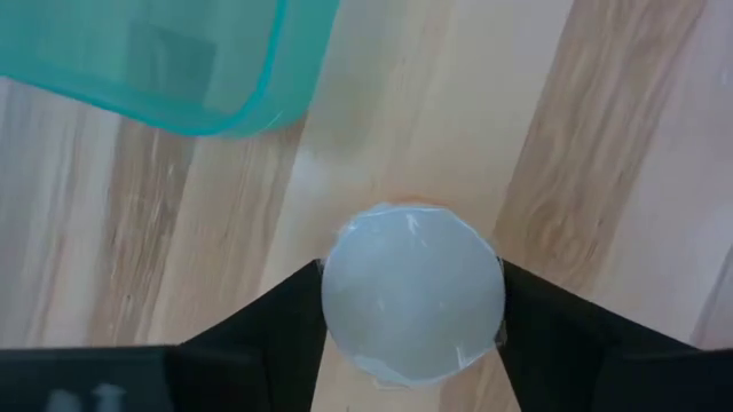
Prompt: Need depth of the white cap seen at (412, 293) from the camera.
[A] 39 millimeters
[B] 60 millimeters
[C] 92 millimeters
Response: [C]

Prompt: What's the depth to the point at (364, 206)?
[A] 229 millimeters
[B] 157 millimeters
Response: [B]

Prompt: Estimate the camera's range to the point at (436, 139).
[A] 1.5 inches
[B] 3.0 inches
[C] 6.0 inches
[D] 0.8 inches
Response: [C]

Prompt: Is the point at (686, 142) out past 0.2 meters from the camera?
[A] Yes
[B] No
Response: [B]

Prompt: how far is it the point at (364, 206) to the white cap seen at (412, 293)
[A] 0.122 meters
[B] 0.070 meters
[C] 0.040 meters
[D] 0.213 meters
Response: [B]

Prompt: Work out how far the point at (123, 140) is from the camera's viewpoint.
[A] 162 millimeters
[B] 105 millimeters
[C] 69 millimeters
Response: [A]

